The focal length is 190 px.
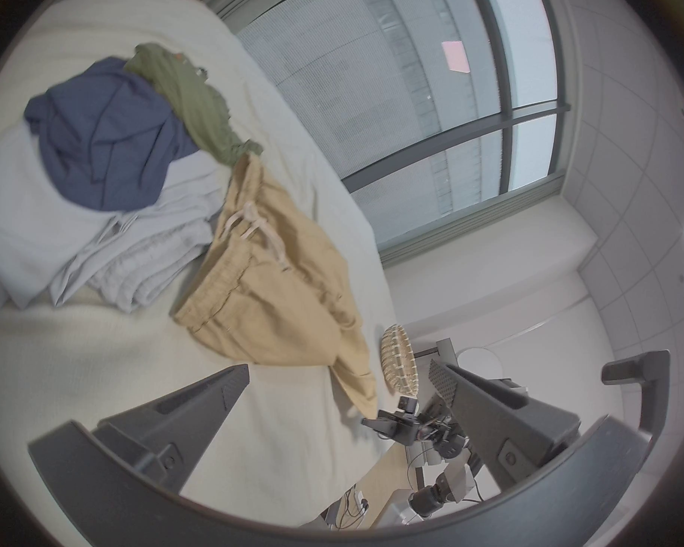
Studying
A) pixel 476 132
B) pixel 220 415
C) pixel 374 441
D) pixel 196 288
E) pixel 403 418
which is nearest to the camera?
pixel 220 415

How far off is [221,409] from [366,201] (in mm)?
1835

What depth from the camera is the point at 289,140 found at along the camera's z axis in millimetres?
608

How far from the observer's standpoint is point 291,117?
2.465ft

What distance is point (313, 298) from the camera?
27.4cm

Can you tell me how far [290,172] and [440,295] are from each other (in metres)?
1.954

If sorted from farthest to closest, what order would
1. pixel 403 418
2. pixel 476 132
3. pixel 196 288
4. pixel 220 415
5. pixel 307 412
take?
pixel 476 132, pixel 403 418, pixel 307 412, pixel 196 288, pixel 220 415

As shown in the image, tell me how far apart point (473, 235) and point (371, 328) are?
2.047 meters

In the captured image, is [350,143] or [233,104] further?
[350,143]

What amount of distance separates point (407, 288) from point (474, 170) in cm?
144.4

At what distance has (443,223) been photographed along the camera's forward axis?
74.28 inches

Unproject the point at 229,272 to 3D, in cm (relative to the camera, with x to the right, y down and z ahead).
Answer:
(-11.2, -0.1, 17.5)

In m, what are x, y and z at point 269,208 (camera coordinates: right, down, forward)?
(-0.114, -0.102, 0.285)

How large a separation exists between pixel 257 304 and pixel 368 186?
5.414ft

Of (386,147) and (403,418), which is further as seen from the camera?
(386,147)

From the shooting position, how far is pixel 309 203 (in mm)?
556

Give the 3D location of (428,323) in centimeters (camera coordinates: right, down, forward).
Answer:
(96.7, 55.8, 202.2)

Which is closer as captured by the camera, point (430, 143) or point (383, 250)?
point (430, 143)

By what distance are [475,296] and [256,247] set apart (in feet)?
7.139

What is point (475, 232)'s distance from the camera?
198.1 cm

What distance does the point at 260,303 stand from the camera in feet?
0.635

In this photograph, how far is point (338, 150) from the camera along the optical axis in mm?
1374

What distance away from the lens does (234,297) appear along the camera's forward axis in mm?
176
